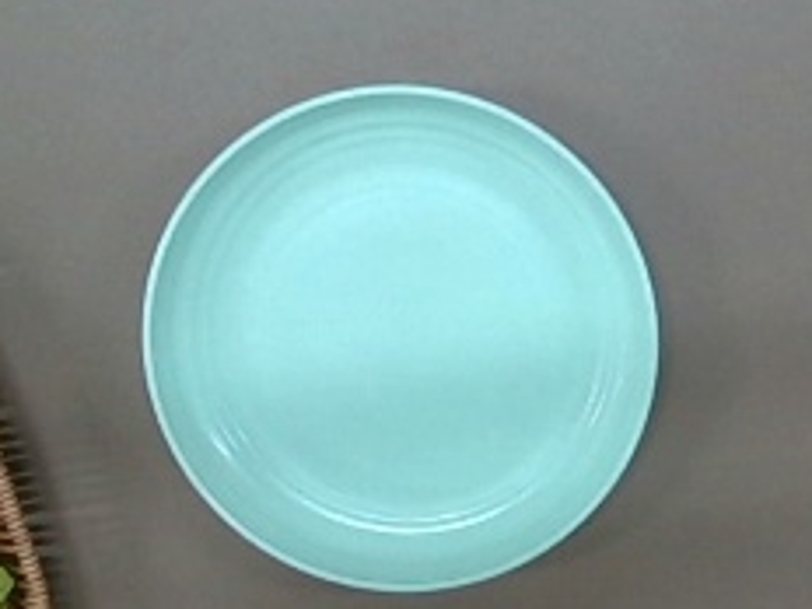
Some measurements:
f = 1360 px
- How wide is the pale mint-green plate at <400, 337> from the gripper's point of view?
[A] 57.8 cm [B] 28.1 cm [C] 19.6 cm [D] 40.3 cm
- C
